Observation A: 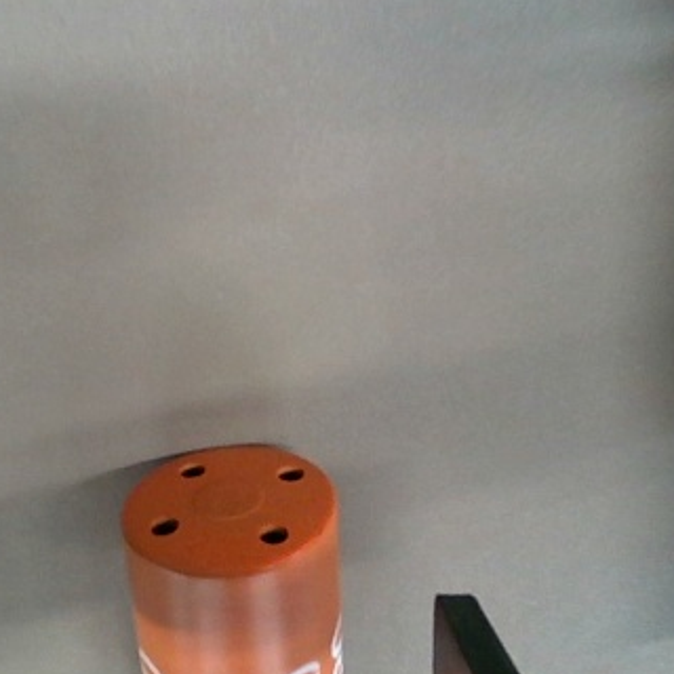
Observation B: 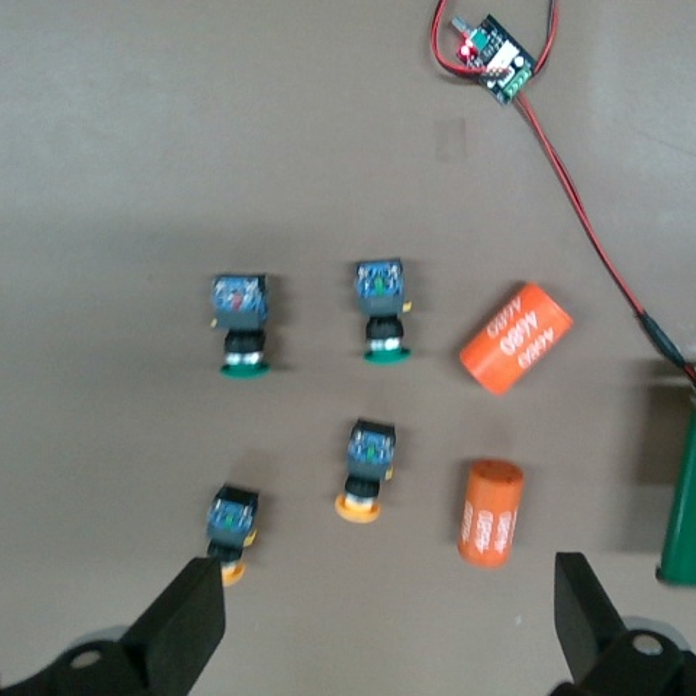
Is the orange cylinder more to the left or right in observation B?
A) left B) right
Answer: B)
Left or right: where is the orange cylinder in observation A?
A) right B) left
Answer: B)
